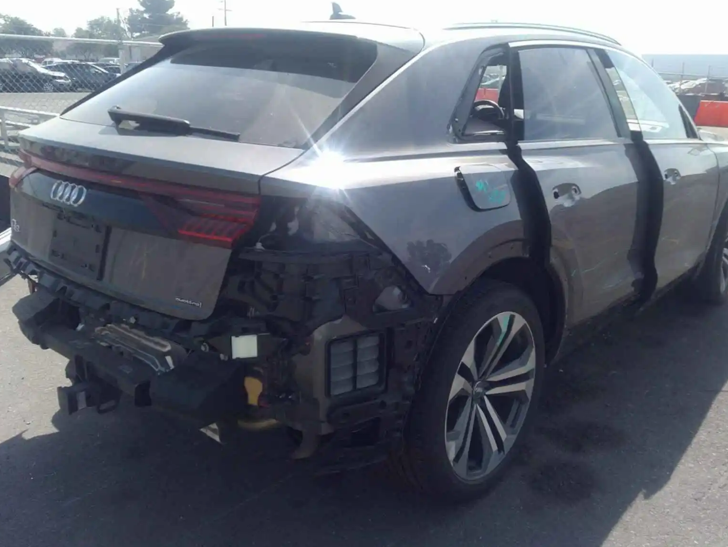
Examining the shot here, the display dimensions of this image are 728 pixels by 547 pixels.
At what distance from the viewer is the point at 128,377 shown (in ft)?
8.50

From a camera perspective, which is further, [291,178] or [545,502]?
[545,502]

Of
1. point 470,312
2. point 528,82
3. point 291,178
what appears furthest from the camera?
point 528,82

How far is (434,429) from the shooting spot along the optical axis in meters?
2.69

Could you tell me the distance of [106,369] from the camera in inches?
105

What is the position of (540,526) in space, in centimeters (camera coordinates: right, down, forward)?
(71, 101, 288)

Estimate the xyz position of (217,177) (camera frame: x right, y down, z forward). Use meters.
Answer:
(-0.46, -0.31, 2.35)

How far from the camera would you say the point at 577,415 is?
3764mm

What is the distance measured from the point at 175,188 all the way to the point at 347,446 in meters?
1.05

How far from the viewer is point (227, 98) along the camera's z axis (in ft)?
9.21

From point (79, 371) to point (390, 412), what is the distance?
1.23 meters

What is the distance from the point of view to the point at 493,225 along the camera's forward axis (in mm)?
2777

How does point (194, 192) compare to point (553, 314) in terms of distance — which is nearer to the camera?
point (194, 192)

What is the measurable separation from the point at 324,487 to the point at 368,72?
172 cm

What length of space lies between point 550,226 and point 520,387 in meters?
0.72

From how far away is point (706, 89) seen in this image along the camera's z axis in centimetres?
3207

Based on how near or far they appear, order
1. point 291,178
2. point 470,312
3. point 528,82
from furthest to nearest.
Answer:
point 528,82, point 470,312, point 291,178

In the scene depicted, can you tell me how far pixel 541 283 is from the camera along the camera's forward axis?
10.7 feet

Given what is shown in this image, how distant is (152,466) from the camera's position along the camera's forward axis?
328 cm

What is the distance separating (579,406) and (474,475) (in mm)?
1124

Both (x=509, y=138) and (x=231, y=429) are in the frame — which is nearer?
(x=231, y=429)

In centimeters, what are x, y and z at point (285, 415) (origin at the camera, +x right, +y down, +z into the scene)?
(-25, 46, 239)

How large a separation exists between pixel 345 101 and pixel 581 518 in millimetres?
1895
